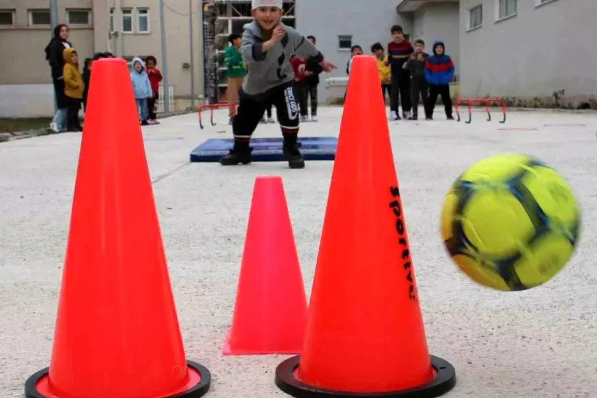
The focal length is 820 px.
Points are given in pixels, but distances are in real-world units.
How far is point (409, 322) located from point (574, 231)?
55 centimetres

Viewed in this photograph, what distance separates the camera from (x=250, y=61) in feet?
23.2

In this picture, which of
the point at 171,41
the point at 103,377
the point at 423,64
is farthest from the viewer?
the point at 171,41

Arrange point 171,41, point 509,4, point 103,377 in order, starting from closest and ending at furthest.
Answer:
point 103,377
point 509,4
point 171,41

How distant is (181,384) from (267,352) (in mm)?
424

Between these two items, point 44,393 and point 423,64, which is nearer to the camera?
point 44,393

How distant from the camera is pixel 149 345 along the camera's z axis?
6.95 ft

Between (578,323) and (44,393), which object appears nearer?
(44,393)

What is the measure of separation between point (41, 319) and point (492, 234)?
64.0 inches

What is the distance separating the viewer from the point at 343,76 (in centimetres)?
4524

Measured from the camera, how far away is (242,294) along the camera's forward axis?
261cm

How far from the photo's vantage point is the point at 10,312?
117 inches

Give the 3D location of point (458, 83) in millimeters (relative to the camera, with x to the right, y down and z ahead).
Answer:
(6714, -4860, 34241)

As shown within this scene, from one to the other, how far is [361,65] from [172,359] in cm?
97

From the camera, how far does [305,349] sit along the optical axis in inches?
87.6

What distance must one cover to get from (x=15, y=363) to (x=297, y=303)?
0.87 m

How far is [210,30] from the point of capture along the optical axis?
3088 inches

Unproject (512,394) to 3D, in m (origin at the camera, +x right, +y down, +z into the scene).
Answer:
(0.55, 0.50, 2.12)

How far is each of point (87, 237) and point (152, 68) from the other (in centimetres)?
1813

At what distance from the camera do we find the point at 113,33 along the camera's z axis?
4349cm

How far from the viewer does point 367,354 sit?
2.12 metres

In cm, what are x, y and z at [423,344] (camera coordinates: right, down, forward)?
(33, 39, 219)

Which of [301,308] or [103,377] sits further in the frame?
[301,308]
